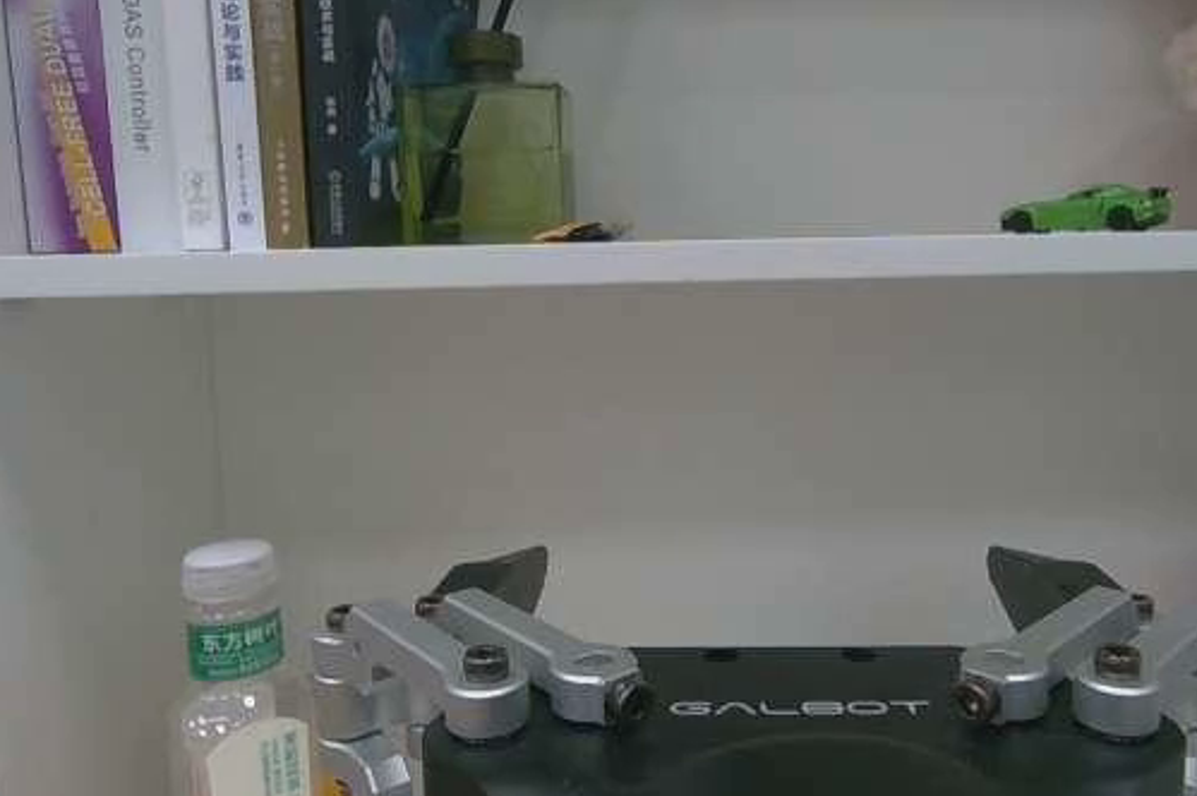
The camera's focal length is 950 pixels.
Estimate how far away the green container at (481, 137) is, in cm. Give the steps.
Real size ≈ 8.9 cm
Edge pixels: (402, 141), (565, 134)
Size in the image = √((565 − 402)² + (141 − 134)²) = 163 px
Depth = focal length × real size / size in the image = 950 × 8.9 / 163 = 51.9 cm
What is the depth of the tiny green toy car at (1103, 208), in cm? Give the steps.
Real size ≈ 7.9 cm
Edge pixels: (1005, 211), (1171, 207)
Size in the image = √((1171 − 1005)² + (211 − 207)²) = 166 px
Depth = focal length × real size / size in the image = 950 × 7.9 / 166 = 45.2 cm
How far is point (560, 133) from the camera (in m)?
0.517
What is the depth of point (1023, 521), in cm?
69.3
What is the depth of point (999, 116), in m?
0.660
